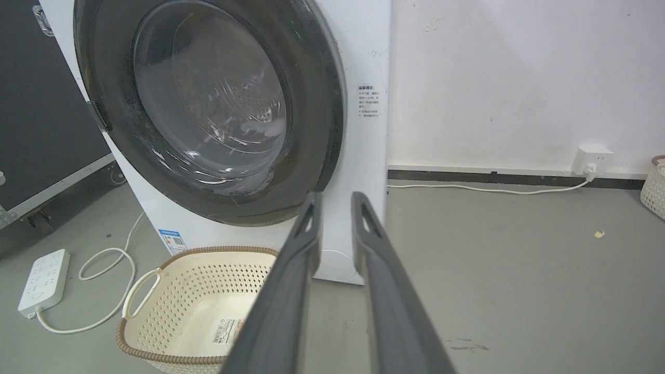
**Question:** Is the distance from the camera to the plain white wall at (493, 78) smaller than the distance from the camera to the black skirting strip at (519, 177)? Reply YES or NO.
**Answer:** YES

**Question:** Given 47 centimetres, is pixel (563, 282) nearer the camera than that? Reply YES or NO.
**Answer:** NO

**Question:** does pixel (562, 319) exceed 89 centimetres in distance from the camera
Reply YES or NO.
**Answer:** NO

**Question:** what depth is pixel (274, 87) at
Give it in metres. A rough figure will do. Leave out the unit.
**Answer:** 0.42

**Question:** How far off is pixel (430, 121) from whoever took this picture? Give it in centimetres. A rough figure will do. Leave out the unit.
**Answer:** 89

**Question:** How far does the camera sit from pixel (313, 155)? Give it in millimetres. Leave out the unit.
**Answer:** 395

